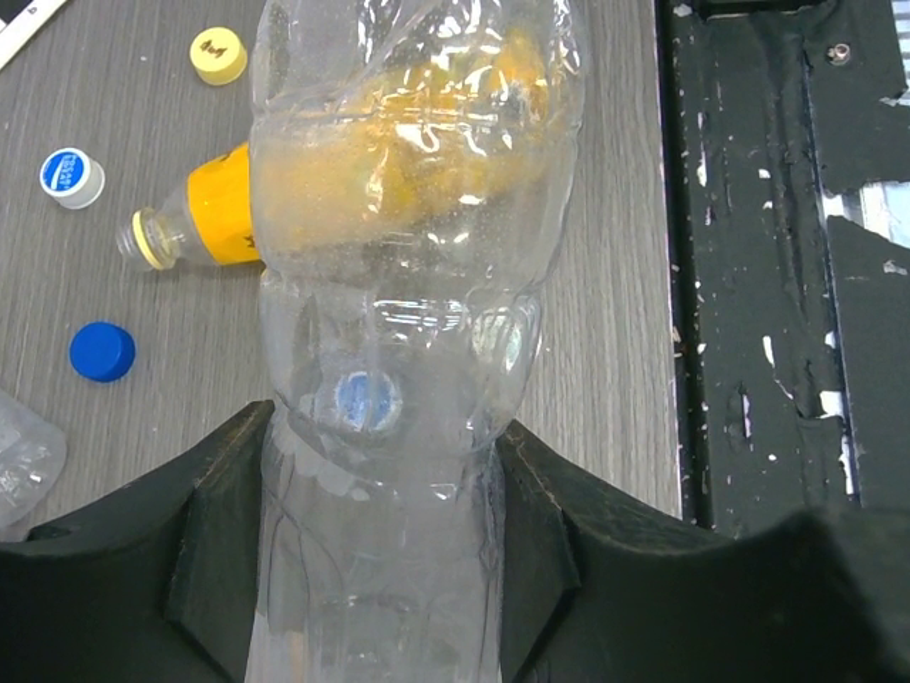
Rotate the picture 90 degrees clockwise: which edge, bottom or top, is the blue cap at <101, 347> now closer to?
top
To keep the blue-and-white bottle cap at <71, 177> in view, which half of the photo should you cover, the right or left?
right
In top-left-origin pixel coordinates, is the y of the blue cap at <101, 347> minus the y of the blue-and-white bottle cap at <71, 177> positive or negative?
positive
With image rows numbered from the top starting at zero, is the row number of the blue cap at <101, 347> larger than that of the blue-and-white bottle cap at <71, 177>?
yes
